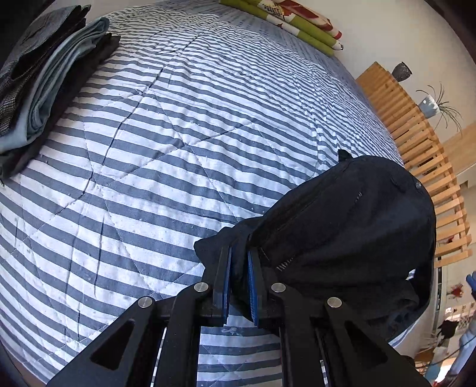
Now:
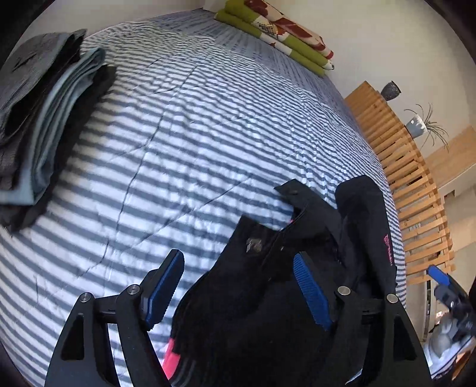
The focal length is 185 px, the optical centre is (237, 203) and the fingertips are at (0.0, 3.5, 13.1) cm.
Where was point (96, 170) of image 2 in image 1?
[92, 114]
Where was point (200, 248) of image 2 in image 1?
[192, 184]
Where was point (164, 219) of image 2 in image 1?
[154, 152]
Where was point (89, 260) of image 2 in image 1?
[68, 196]
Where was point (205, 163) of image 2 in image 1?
[204, 106]
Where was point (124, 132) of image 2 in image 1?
[124, 83]
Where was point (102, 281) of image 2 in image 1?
[77, 217]
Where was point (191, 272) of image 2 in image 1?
[179, 210]
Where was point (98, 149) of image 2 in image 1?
[96, 98]
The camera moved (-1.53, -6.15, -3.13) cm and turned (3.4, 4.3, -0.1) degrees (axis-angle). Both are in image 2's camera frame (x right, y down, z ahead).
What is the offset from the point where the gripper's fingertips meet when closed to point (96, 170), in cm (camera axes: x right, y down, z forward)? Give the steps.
Match in image 1: (92, 114)
Lens distortion: too large to triangulate
Estimated depth ≈ 17.8 cm
Right of the camera ≈ -17.7 cm
Down from the camera ≈ -4.1 cm
From the fingertips = (right, down, depth) − fingertips = (-17.7, -4.1, 17.8) − (0.0, 3.5, 13.1) = (-17.7, -7.6, 4.7) cm
Is that point where the fingertips would close? no
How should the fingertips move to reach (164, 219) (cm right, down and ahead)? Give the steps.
Match in image 1: (154, 152)
Lens distortion: too large to triangulate
Estimated depth ≈ 20.1 cm
Right of the camera ≈ -8.4 cm
Down from the camera ≈ 1.9 cm
From the fingertips = (right, down, depth) − fingertips = (-8.4, 1.9, 20.1) − (0.0, 3.5, 13.1) = (-8.4, -1.6, 7.0) cm
Is that point where the fingertips would close? no
